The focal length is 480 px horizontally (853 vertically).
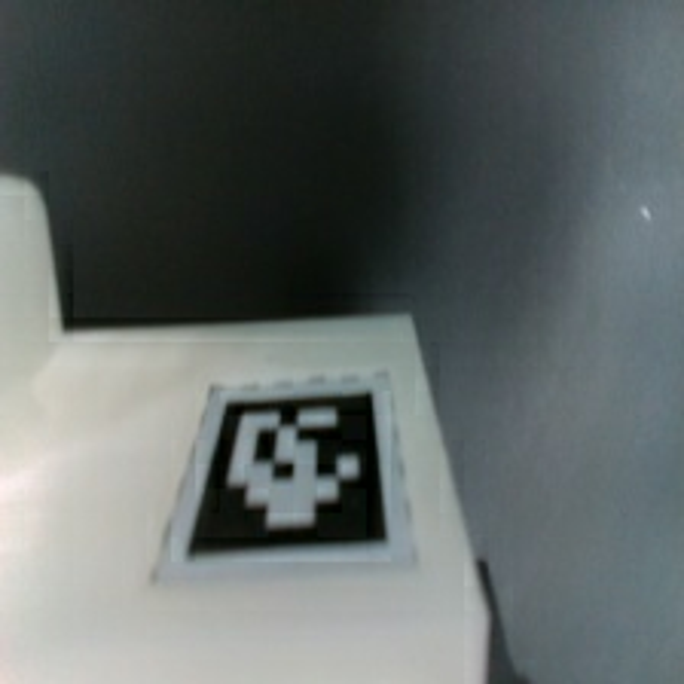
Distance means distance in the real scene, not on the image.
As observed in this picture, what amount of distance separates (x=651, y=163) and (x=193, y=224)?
0.304 ft

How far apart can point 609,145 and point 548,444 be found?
0.04 meters

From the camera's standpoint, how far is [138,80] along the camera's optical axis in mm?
90

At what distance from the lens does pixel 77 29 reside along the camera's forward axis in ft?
0.29

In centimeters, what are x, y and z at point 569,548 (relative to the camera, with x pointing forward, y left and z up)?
(11.7, -5.4, -2.9)

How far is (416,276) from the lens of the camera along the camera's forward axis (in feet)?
0.33

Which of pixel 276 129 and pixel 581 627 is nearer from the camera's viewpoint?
pixel 276 129

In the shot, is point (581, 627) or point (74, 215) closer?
point (74, 215)

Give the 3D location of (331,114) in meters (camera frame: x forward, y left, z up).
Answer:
(0.093, 0.003, 0.024)

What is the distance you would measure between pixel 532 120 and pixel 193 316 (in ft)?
0.23

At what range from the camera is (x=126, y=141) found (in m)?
0.09

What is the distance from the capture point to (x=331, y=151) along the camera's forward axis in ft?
0.31

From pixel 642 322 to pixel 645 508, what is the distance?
28mm

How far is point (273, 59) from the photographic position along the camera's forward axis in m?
0.09

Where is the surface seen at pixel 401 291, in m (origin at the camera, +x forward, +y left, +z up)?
(0.101, -0.011, 0.005)

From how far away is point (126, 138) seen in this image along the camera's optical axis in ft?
0.30

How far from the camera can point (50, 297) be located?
0.10 meters

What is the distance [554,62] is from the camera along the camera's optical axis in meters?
0.09

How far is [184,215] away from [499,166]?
63mm

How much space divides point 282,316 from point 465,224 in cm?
3.9

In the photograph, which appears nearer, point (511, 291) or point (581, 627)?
point (511, 291)
